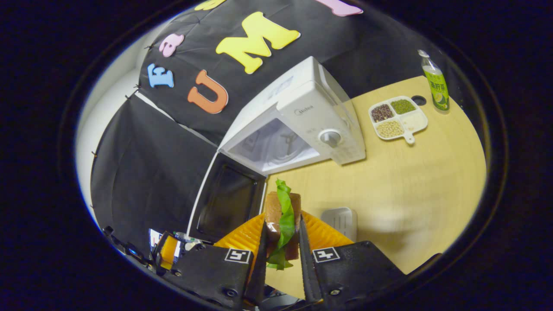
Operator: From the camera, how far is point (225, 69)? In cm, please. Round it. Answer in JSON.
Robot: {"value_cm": 55}
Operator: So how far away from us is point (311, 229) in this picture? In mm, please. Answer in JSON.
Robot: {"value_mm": 100}
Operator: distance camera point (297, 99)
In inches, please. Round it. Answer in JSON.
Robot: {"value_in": 8}
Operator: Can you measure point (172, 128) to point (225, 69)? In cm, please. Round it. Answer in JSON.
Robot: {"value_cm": 58}
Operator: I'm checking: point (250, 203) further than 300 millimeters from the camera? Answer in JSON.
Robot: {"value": true}
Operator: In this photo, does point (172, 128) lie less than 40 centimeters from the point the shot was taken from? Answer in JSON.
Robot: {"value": false}
